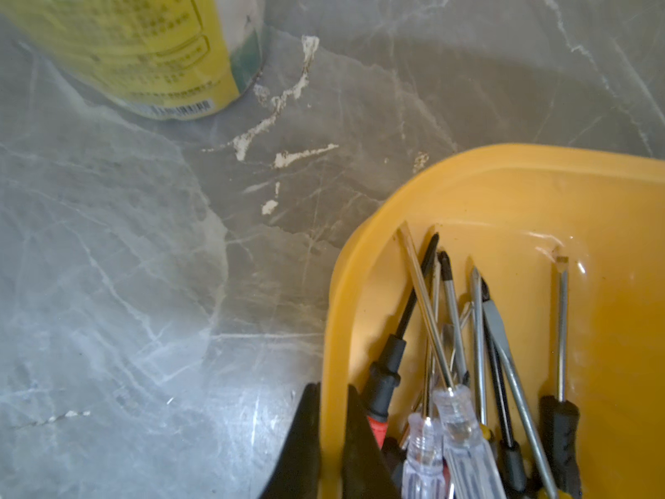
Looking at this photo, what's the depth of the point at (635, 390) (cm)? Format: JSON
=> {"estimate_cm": 14.4}
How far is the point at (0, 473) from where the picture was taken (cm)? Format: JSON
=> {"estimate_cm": 10.8}
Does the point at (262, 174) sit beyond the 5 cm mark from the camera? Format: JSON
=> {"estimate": true}
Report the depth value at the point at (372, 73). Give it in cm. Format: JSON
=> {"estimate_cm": 12.3}
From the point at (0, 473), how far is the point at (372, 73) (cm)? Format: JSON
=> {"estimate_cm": 21.6}
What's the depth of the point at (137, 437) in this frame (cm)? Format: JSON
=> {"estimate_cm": 11.7}
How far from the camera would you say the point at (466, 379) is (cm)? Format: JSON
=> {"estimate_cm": 13.7}
